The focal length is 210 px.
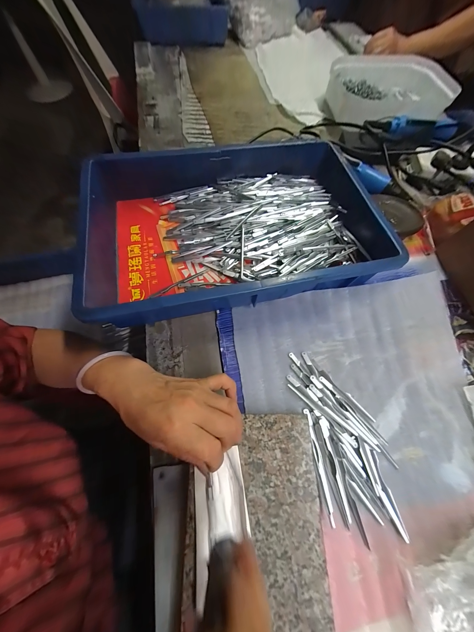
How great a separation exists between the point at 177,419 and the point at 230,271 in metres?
0.22

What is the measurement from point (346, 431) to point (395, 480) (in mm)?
75

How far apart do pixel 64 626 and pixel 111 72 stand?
75.48 inches

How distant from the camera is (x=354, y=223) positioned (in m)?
0.36

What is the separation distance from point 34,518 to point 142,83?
0.97m

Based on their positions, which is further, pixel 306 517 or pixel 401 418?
pixel 401 418

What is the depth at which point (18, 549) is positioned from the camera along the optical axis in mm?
192

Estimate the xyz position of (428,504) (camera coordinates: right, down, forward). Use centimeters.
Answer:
(21.9, 21.6, 24.4)

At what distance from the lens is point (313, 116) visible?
0.56 metres

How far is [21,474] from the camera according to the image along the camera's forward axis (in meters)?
0.23

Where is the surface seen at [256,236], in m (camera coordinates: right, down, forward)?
(0.033, -0.133, 0.355)

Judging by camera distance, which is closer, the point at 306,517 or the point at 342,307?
the point at 306,517

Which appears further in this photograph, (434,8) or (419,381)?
(434,8)

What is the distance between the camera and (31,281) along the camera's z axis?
51.6 centimetres

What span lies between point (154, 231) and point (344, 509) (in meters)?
0.47

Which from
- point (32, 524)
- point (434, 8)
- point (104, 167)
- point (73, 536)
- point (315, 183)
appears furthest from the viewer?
point (434, 8)

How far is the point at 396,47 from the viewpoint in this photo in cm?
63.7

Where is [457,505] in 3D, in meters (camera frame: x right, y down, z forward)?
(0.254, 0.218, 0.244)

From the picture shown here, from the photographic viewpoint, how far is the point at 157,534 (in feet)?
0.71

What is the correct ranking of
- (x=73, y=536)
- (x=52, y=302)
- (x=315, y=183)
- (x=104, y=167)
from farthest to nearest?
(x=52, y=302) > (x=315, y=183) > (x=104, y=167) > (x=73, y=536)

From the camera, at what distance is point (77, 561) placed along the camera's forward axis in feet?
0.78

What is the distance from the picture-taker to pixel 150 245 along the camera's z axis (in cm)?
36.2

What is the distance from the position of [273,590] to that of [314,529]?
6.0cm
